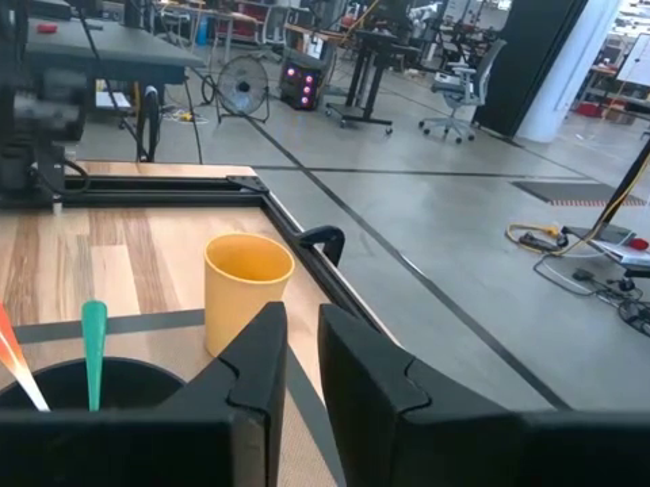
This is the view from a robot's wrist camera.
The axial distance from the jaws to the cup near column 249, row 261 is 29 cm.
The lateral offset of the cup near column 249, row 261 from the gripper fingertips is 2 cm to the left.
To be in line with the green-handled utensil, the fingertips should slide 13 cm to the left.
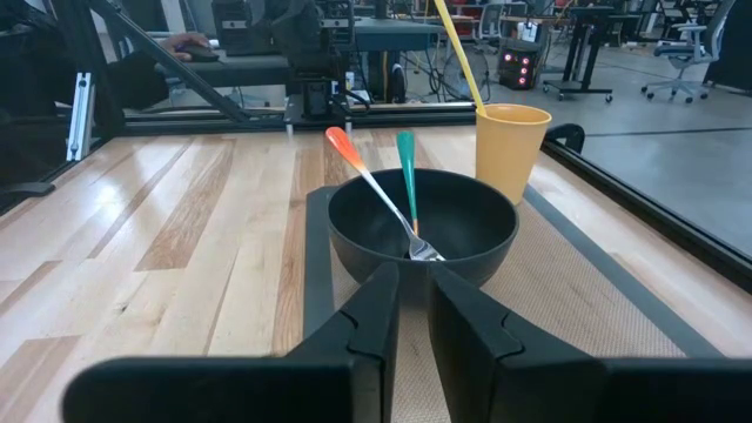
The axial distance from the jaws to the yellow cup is 30 cm.
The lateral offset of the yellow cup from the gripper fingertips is 13 cm to the right.
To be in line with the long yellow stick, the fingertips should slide 10 cm to the right.
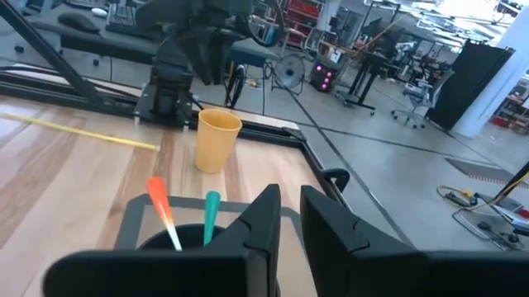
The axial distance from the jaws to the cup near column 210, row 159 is 37 cm.
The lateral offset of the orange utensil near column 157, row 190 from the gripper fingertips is 13 cm to the left.
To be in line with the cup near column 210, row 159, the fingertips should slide 11 cm to the left.
